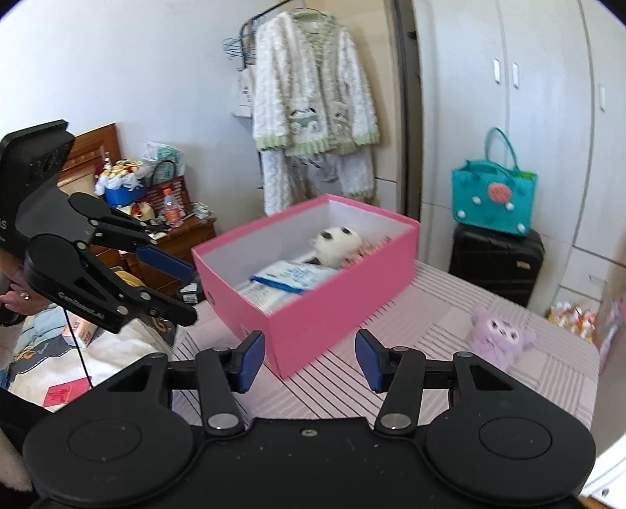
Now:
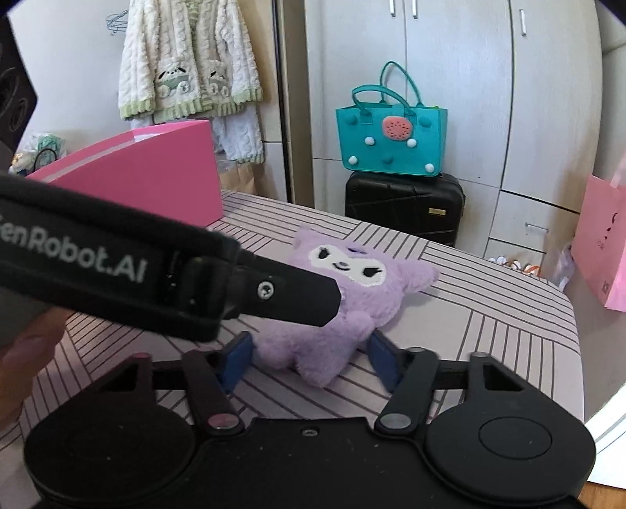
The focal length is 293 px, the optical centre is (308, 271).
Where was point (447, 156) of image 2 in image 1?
[533, 214]
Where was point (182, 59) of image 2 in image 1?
[313, 100]
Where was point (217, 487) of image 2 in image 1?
on the gripper
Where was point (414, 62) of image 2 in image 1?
[513, 126]
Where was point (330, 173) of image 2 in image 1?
[436, 217]
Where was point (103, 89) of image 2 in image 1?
[218, 108]
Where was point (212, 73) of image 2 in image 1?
[337, 114]
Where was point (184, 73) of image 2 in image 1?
[314, 113]
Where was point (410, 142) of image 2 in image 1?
[508, 206]
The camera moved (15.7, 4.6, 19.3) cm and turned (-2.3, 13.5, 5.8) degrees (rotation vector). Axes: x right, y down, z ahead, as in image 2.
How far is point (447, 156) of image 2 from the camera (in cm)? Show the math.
In image 1: (533, 214)
Lens distortion: too large to triangulate
Depth ≈ 83.4 cm
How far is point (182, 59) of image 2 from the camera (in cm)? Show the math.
In image 1: (313, 100)
Lens distortion: too large to triangulate
Depth ≈ 75.2 cm
